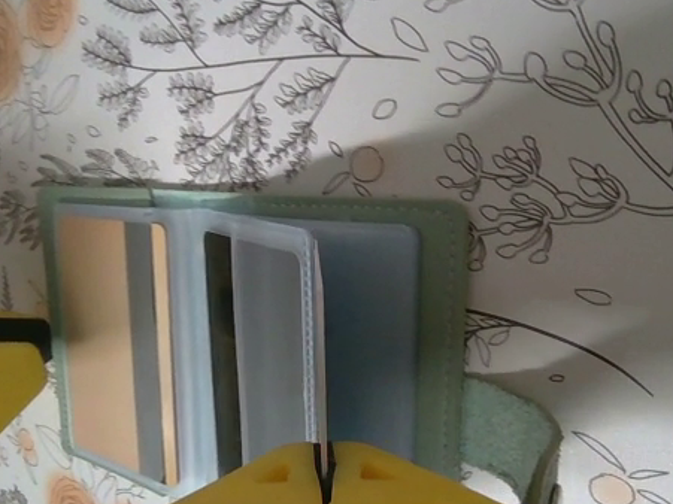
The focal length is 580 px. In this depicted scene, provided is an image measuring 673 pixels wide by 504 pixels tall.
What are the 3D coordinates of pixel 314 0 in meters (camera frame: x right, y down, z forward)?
(-0.006, -0.062, 0.144)

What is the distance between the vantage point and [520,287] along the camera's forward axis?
5.01 inches

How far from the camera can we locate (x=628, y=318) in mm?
117

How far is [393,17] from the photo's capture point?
0.133m

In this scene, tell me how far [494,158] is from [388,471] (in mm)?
73

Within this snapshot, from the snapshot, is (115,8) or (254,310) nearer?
(254,310)

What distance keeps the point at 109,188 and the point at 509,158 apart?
13.4 cm

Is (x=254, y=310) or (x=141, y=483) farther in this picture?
(x=141, y=483)

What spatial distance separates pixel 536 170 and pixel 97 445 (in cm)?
17.5

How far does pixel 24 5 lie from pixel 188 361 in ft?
0.479

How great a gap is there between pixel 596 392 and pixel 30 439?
23.5 cm

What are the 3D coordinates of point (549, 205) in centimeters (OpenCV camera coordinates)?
(4.4, -1.0, 12.2)

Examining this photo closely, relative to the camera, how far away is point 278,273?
139 millimetres

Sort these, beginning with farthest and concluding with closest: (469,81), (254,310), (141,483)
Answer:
(141,483), (254,310), (469,81)

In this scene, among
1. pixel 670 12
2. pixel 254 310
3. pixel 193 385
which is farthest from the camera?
pixel 193 385

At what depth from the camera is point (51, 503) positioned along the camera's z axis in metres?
0.250

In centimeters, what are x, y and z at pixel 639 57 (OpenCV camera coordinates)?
(5.6, -3.6, 10.9)

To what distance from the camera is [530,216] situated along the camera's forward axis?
12.4 centimetres

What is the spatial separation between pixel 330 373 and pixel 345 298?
0.064 ft

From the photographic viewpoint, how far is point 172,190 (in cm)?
18.0

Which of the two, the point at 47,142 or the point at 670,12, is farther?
the point at 47,142

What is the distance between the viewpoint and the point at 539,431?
5.02 inches

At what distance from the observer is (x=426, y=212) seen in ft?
0.442
